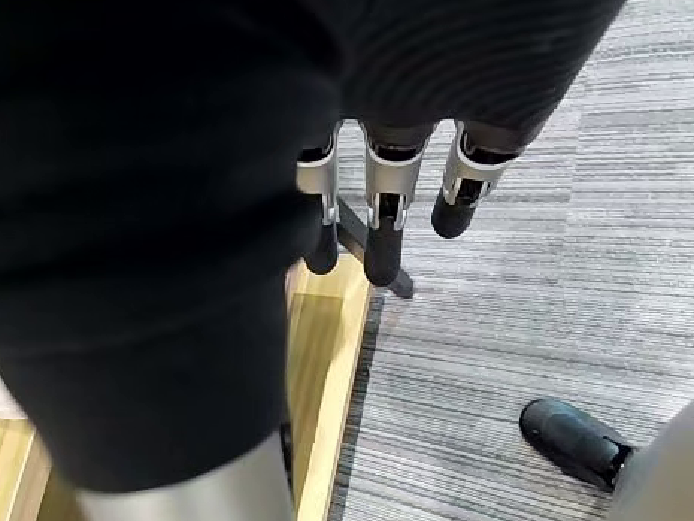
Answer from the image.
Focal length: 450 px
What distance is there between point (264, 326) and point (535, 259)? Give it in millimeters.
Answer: About 570 mm.
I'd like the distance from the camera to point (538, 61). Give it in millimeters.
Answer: About 69 mm.
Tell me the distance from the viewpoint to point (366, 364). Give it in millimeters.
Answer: About 614 mm.
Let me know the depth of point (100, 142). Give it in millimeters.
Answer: About 40 mm.
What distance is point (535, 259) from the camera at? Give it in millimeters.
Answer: About 569 mm.
